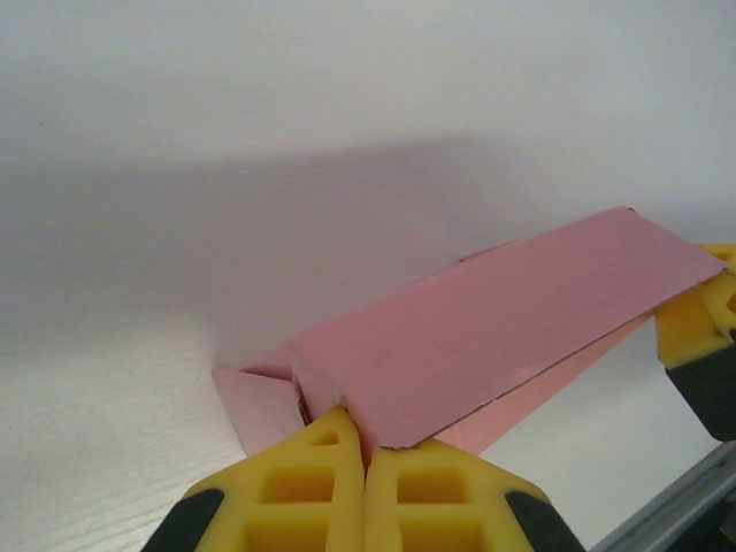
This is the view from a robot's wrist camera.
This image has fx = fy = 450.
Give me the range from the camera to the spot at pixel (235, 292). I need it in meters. 0.187 m.
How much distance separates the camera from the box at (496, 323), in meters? 0.106 m.
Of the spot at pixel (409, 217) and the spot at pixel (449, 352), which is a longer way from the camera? The spot at pixel (409, 217).
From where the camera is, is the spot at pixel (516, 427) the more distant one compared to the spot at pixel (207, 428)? Yes.
